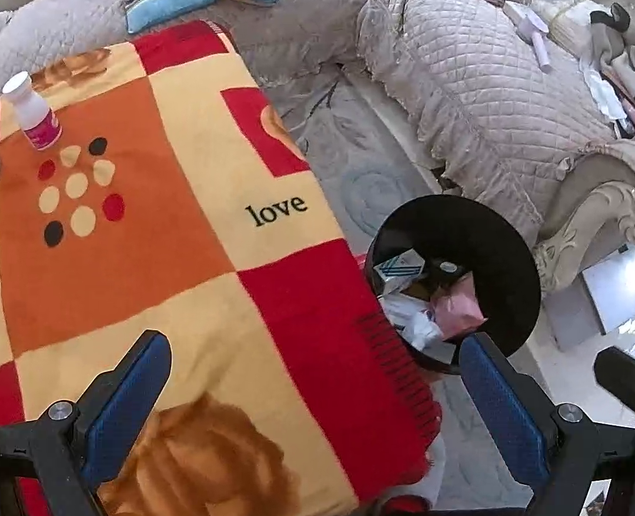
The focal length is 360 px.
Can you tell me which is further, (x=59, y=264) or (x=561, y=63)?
(x=561, y=63)

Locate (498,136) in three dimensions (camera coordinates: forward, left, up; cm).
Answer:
(71.6, -41.1, 27.0)

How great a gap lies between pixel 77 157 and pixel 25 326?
0.211m

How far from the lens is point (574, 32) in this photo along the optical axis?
700 millimetres

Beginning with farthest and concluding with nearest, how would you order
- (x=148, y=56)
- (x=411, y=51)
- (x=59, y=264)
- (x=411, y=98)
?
(x=411, y=98) > (x=411, y=51) > (x=148, y=56) > (x=59, y=264)

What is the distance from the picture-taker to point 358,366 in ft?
0.946

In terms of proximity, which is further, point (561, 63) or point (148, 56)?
point (561, 63)

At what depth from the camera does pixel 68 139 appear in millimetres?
375

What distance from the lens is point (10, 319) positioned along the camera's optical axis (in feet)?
0.900

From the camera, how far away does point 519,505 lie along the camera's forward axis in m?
0.626

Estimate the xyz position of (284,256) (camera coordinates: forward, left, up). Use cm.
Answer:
(32.7, 2.9, 0.1)

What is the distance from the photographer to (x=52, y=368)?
26.2 centimetres

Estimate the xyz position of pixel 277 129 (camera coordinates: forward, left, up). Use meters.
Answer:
(0.403, 0.047, 0.150)

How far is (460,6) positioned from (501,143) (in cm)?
45.1

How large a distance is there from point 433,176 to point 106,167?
0.900 metres

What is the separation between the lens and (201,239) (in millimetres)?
325

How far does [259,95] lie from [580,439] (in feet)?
1.534

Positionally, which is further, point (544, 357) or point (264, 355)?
point (544, 357)

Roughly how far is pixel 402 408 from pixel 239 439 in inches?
5.25

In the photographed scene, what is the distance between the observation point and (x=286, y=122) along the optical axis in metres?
1.072

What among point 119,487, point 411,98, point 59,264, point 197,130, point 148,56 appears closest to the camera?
point 119,487

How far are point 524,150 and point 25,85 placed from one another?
34.49 inches

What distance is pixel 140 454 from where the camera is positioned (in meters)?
0.240
